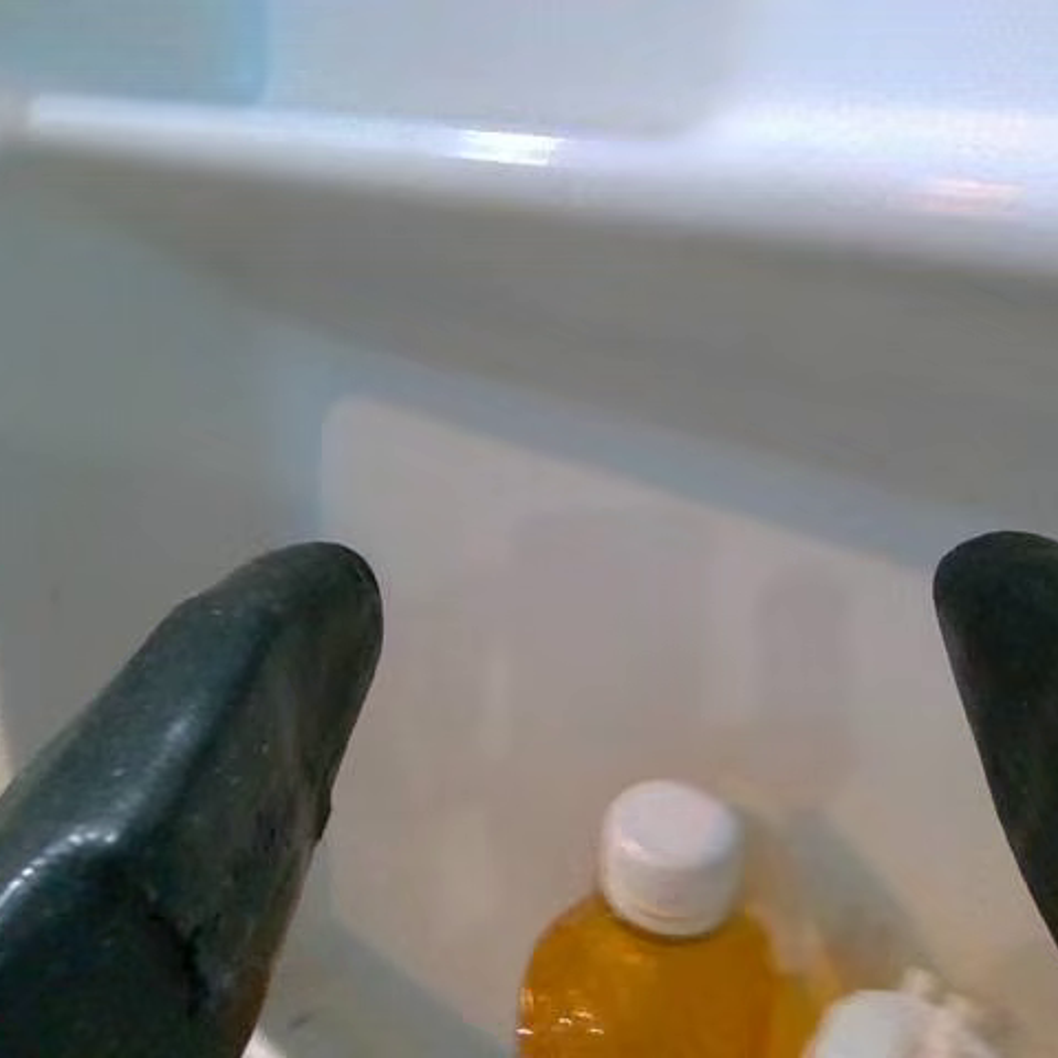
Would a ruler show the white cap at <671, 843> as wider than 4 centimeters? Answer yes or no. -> No
